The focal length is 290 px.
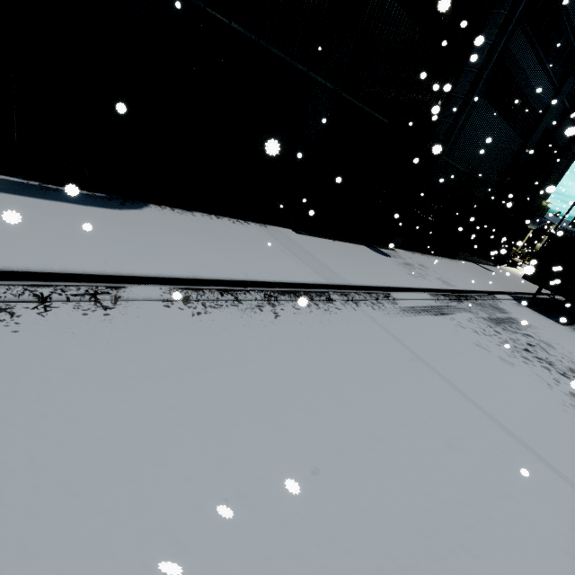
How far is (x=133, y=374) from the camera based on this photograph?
337cm

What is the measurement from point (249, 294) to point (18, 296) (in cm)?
348

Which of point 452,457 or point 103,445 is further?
point 452,457

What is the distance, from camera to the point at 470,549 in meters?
2.88

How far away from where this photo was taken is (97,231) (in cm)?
567

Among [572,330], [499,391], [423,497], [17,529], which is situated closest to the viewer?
[17,529]

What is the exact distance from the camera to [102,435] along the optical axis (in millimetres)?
2662

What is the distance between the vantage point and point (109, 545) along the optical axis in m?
2.04

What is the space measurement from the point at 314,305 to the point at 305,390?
9.20ft

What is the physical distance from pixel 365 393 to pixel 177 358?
2822 millimetres

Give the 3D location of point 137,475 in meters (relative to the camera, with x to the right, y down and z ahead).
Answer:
(-1.29, 1.62, 2.48)

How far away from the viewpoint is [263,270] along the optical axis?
22.1 ft

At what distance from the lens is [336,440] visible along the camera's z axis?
349 cm

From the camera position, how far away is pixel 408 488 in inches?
128

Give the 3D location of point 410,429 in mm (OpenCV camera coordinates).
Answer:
(1746, 2028, 4094)

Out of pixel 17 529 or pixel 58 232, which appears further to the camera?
pixel 58 232

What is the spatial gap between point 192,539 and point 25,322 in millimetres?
3151

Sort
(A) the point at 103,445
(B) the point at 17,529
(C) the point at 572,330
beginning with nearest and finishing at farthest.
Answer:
1. (B) the point at 17,529
2. (A) the point at 103,445
3. (C) the point at 572,330

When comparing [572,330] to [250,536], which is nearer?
[250,536]

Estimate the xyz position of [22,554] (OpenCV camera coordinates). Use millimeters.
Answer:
(-1720, 1738, 1869)

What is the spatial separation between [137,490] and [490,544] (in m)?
3.55

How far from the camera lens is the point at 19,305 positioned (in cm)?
371

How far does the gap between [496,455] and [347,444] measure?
2.52 meters
